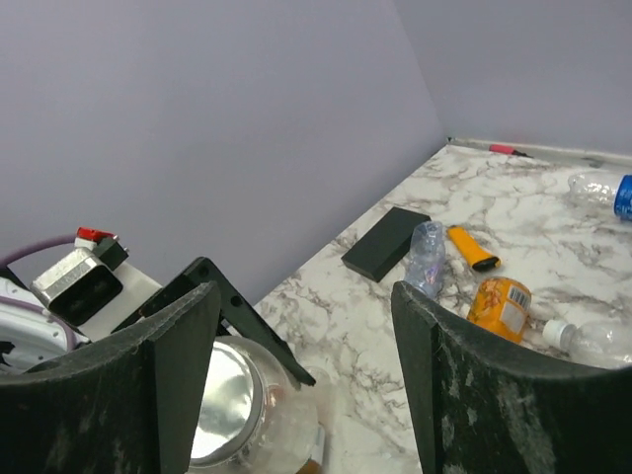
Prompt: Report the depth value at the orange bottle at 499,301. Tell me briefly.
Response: Around 467 millimeters.

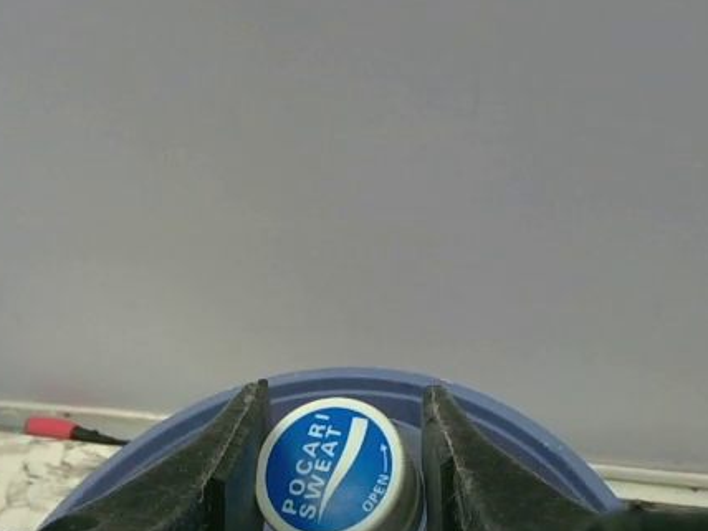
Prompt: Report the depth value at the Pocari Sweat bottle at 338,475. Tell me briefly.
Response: Around 115 millimeters.

